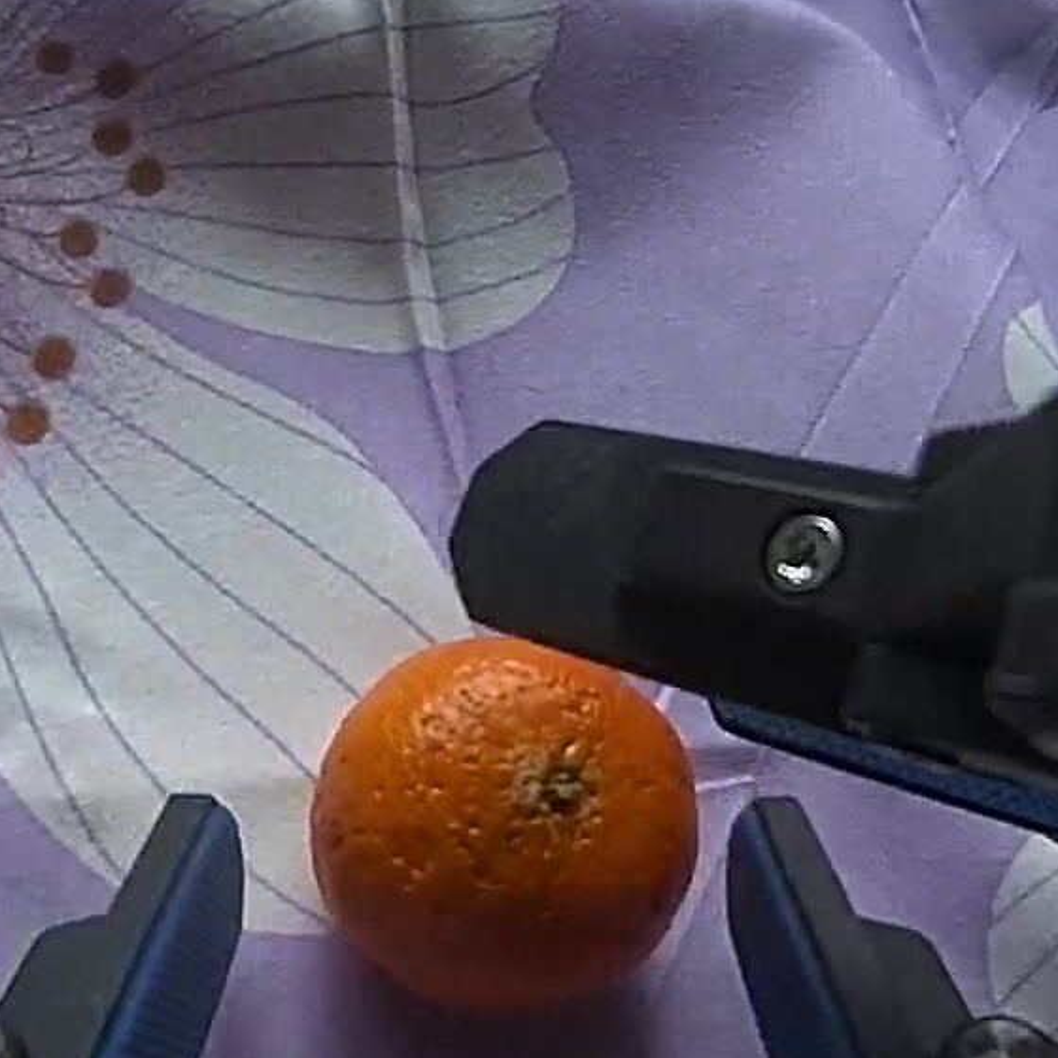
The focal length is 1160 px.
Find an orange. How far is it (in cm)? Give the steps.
Pixel: (503, 811)
Edge pixels: (321, 768), (686, 890)
Span in the image = √((686 - 321)² + (890 - 768)²) = 385 px
Real span ≈ 4.0 cm
Depth = focal length · real span / span in the image = 1160 · 4.0 / 385 = 12.1 cm
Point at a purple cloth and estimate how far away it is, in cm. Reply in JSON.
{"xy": [325, 51], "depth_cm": 16.9}
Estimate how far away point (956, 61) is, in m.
0.263
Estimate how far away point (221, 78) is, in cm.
16.6
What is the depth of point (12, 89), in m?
0.155
